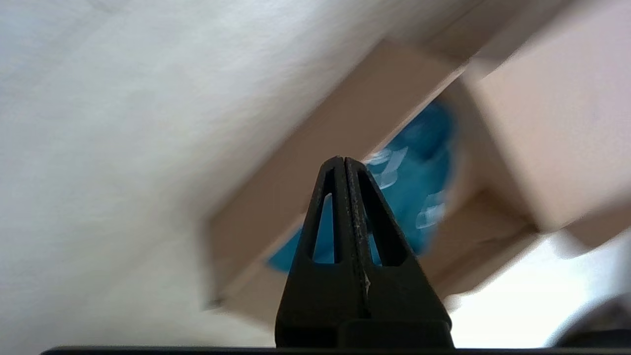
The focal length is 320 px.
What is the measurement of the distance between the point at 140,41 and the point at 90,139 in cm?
10.1

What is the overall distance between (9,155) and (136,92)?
0.396 feet

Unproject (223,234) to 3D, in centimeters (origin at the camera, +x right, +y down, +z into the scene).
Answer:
(-9.8, 5.6, 34.1)

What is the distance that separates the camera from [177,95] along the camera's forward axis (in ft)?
0.950

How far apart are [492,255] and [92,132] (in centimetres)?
46.4

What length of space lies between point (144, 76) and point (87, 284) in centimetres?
25.9

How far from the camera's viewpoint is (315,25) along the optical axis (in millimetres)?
295

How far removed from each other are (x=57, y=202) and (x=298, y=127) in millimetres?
248

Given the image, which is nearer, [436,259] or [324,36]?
[324,36]

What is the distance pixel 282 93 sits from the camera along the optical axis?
31.9cm

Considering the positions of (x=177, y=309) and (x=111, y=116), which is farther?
(x=177, y=309)

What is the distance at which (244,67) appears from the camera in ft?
0.967

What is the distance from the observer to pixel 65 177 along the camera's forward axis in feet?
0.972

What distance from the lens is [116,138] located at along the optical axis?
0.960ft

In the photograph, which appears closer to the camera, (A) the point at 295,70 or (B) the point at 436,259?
(A) the point at 295,70

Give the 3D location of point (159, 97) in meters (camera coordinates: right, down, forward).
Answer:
(-0.140, -0.076, 0.286)

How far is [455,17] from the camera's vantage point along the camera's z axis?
333mm

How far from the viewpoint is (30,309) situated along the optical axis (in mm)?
361

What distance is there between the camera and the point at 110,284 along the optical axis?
0.378 metres

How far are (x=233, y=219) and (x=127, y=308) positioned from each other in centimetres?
20.8

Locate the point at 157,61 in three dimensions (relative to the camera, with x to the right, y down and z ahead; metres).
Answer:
(-0.135, -0.103, 0.271)
